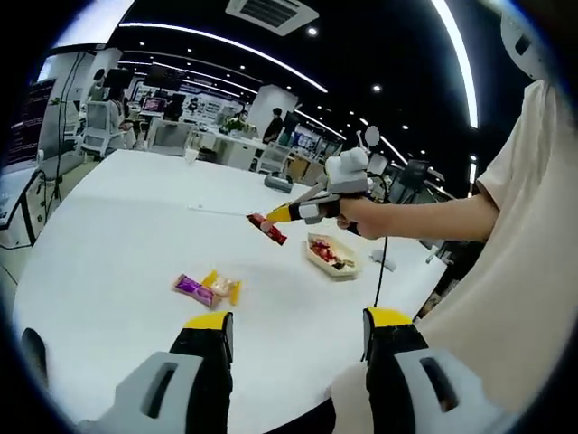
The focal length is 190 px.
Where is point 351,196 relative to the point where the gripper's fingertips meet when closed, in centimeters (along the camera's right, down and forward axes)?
(9.8, -9.4, 18.7)

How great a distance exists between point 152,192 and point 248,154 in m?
2.53

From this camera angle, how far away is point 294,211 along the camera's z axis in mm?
327

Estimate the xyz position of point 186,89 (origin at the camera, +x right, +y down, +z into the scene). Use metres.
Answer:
(-3.394, -4.134, 4.178)

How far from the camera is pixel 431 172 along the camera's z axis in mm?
5062

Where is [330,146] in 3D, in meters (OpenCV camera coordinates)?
(1.051, -2.280, 5.405)

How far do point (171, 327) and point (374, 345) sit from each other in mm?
286

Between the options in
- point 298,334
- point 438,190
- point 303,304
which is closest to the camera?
point 298,334

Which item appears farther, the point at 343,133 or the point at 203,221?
the point at 343,133

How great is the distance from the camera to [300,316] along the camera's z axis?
352 millimetres

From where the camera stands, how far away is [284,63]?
10.205 ft

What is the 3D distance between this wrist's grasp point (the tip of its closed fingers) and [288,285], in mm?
317

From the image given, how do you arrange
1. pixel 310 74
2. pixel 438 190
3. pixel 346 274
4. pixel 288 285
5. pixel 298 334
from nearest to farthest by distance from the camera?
pixel 298 334 < pixel 288 285 < pixel 346 274 < pixel 310 74 < pixel 438 190

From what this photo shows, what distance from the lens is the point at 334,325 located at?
1.193 feet

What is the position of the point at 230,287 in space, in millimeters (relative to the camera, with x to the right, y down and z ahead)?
(-120, 120, 329)

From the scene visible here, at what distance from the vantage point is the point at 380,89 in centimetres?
308.4

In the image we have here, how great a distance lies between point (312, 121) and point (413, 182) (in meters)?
4.38

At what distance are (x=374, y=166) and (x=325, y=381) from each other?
6.01 meters

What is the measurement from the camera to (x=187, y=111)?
14.786ft

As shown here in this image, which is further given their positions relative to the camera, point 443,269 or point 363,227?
point 443,269

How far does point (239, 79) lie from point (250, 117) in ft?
4.72

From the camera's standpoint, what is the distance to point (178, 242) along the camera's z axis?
0.38m

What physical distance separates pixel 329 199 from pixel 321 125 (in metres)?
5.79

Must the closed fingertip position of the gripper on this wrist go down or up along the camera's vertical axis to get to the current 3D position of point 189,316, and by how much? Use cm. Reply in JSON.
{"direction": "down", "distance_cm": 10.1}

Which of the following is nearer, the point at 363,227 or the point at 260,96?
the point at 363,227

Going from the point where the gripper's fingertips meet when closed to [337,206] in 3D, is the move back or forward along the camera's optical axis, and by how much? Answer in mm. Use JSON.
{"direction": "forward", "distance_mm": 189}

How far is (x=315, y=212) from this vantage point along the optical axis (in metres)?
0.31
